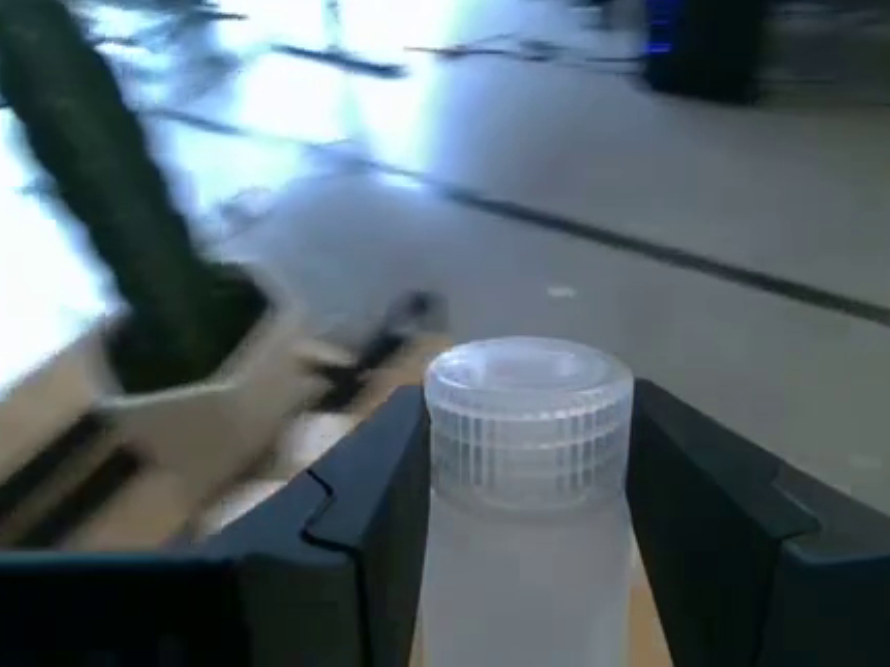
Prompt: Is the cap near (526, 429) situated farther than 0.04m from the tips of the gripper's fingers, straight-line? (yes/no)
Response: No.

Prompt: Is the straight-line separation between the white medicine bottle near (526, 512) and the gripper's fingertips more than 0.05m? (yes/no)
Response: No.

